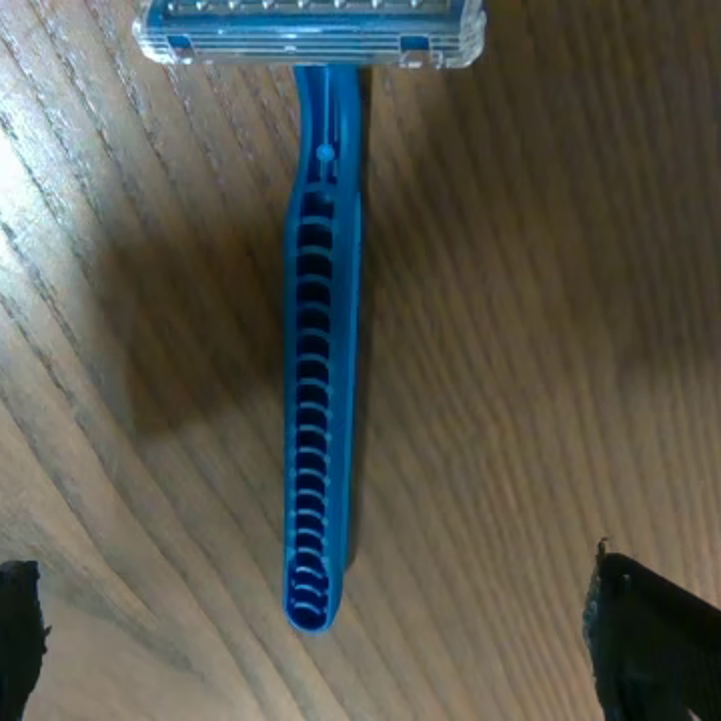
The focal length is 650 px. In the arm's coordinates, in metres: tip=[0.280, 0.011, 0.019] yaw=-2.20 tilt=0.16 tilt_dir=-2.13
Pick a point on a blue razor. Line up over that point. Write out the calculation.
Blue razor: pixel (329, 37)
Going straight down, the gripper lands at: (269, 466)
Offset right in the picture ≈ 0.006 m
Offset up in the picture ≈ 0.073 m
Picture right, in the arm's axes = (cos(yaw), sin(yaw)) = (cos(-2.20), sin(-2.20)) = (-0.589, -0.808)
Picture up, in the arm's axes = (-sin(yaw), cos(yaw)) = (0.808, -0.589)
Move = offset right × picture right + offset up × picture up = 0.006 × (-0.589, -0.808) + 0.073 × (0.808, -0.589) = (0.055, -0.048) m
Target = tip + move = (0.280, 0.011) + (0.055, -0.048) = (0.335, -0.037) m
Distance to move = √(0.055² + (-0.048)²) = 0.073 m
Lined up to begin with (within 0.02 m)? 0.073 ≥ 0.02, so no
